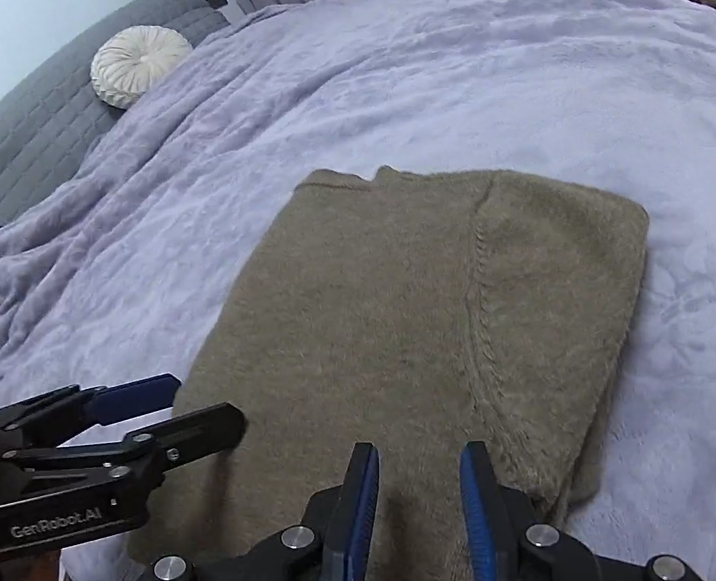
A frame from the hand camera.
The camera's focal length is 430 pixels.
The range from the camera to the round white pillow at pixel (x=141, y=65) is 111.1 cm.
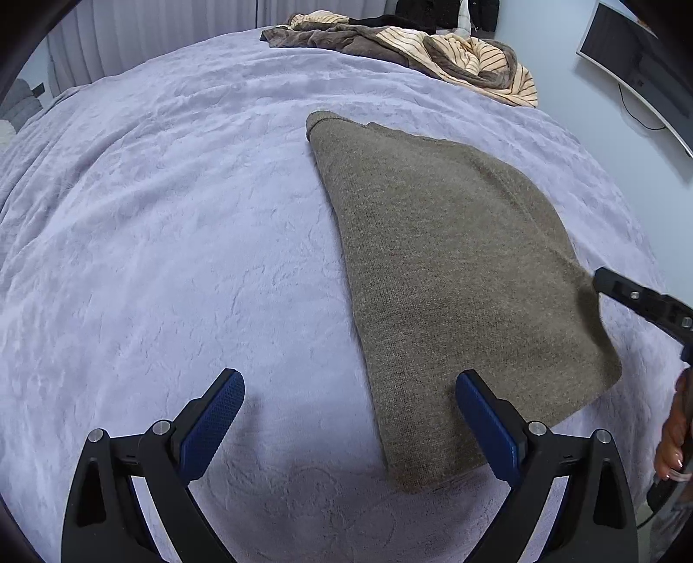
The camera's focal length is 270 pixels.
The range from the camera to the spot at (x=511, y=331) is 12.6 cm.
